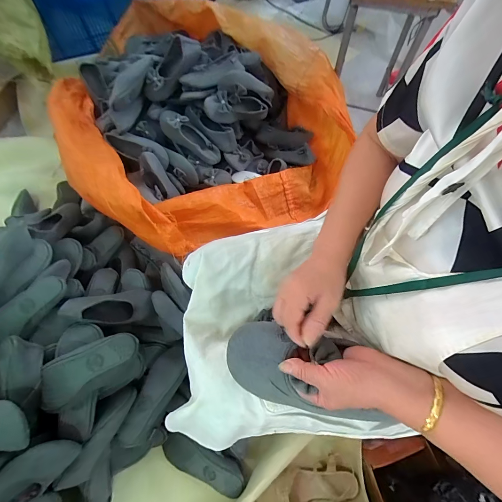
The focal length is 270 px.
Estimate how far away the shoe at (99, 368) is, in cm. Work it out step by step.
Edge pixels: (41, 392), (144, 357)
Real size across the line of sight ≈ 24.1 cm
Size in the image = √((144 − 41)² + (392 − 357)²) = 109 px
Depth = focal length × real size / size in the image = 270 × 24.1 / 109 = 59.7 cm
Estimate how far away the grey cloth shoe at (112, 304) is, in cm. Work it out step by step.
Edge pixels: (58, 312), (153, 305)
Real size across the line of sight ≈ 24.3 cm
Size in the image = √((153 − 58)² + (312 − 305)²) = 95 px
Depth = focal length × real size / size in the image = 270 × 24.3 / 95 = 69.1 cm
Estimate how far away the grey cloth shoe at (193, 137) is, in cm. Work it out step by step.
Edge pixels: (162, 112), (214, 164)
Real size across the line of sight ≈ 25.9 cm
Size in the image = √((214 − 162)² + (164 − 112)²) = 74 px
Depth = focal length × real size / size in the image = 270 × 25.9 / 74 = 94.5 cm
